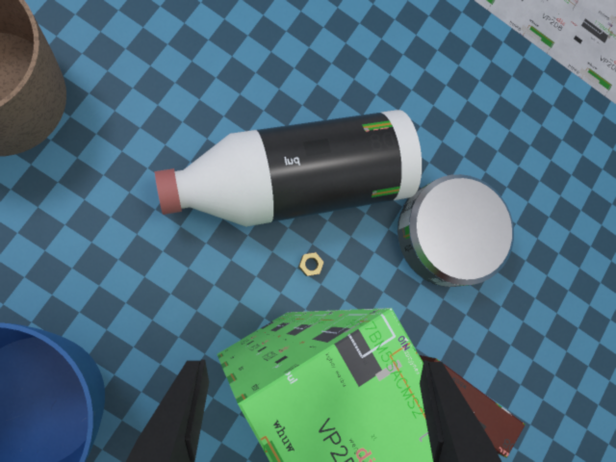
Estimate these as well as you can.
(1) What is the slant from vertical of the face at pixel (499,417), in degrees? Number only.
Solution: 90
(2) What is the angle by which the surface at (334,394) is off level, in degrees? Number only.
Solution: 0
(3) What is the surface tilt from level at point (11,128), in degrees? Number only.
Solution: 89
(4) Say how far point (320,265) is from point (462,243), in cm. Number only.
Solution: 11
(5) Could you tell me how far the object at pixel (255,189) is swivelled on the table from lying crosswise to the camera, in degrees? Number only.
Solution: 12
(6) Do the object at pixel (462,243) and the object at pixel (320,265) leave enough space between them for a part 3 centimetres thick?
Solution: Yes.
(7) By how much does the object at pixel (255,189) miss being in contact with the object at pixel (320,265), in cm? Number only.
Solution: 3
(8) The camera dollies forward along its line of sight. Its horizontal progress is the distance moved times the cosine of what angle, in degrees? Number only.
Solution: 76
